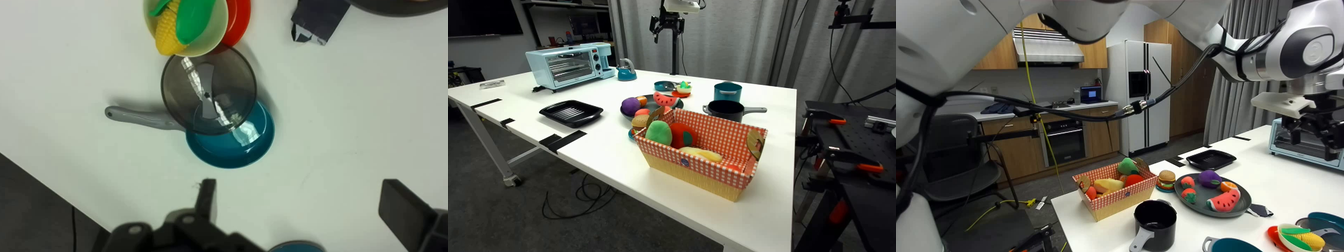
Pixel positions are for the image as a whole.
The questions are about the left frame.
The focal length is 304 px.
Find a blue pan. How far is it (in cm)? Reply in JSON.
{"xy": [229, 155], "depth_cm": 44.3}
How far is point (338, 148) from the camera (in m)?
0.455
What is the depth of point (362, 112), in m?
0.421
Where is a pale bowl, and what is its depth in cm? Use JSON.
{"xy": [221, 25], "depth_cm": 30.2}
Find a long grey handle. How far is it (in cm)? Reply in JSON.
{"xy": [142, 117], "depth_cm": 38.3}
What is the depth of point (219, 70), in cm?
34.7
